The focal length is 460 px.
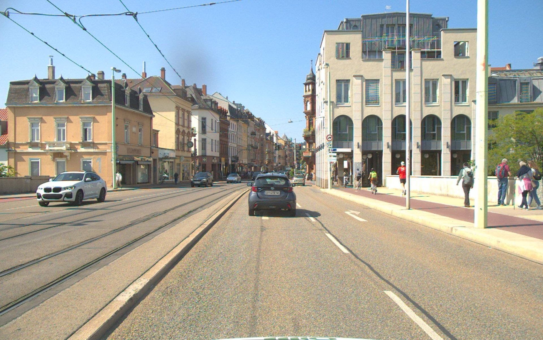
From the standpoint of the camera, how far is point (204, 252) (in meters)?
8.87

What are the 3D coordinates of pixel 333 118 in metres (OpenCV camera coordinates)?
(5.62, -4.57, 44.59)

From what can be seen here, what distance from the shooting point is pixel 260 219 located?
15.3 metres

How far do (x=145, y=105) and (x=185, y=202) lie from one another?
35.9 metres

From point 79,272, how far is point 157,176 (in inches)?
2104

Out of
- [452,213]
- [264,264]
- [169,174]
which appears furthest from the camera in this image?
[169,174]

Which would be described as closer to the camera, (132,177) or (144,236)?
(144,236)

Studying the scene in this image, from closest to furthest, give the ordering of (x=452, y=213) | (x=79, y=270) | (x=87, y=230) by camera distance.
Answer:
(x=79, y=270) < (x=87, y=230) < (x=452, y=213)

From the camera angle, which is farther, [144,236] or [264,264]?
[144,236]

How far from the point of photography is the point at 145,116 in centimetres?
5505

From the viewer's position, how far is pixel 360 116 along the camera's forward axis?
44.5m

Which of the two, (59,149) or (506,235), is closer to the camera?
(506,235)

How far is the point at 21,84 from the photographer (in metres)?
47.9

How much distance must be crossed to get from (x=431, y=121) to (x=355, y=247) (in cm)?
3776

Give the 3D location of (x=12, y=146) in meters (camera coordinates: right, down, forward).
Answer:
(-27.39, -2.07, 47.43)

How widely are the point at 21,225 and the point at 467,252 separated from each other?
1199cm

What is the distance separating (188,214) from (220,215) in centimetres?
162

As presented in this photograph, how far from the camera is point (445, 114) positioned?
44185 mm

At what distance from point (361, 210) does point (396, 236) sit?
26.9ft

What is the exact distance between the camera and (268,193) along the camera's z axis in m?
16.1

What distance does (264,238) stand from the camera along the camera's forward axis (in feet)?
35.0

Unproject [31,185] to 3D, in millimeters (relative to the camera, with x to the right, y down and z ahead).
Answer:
(-18858, 1321, 35266)

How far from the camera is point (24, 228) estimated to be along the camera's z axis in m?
12.4
